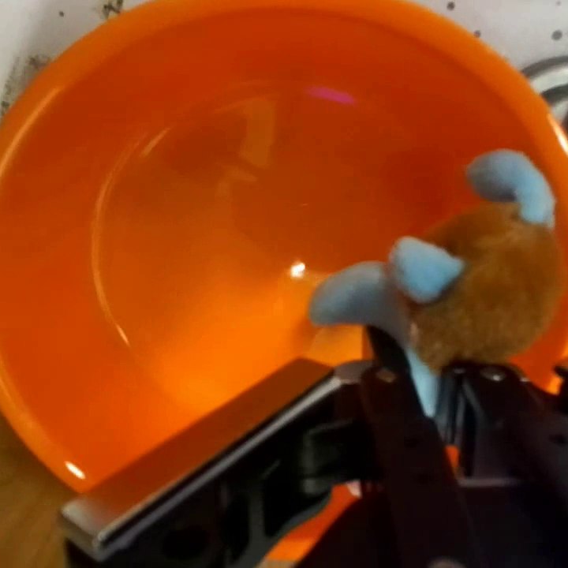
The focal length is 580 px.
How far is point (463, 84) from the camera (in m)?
0.15
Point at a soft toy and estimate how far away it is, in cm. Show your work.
Location: (461, 297)
Opposite edges: (419, 238), (513, 355)
Apparent size = √((513 − 419)² + (355 − 238)²) = 150 px
Real size ≈ 3.7 cm
Depth = focal length × real size / apparent size = 580 × 3.7 / 150 = 14.3 cm
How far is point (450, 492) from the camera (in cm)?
8.3
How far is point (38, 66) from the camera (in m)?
0.18
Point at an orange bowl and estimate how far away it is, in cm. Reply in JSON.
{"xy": [247, 135], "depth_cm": 18.4}
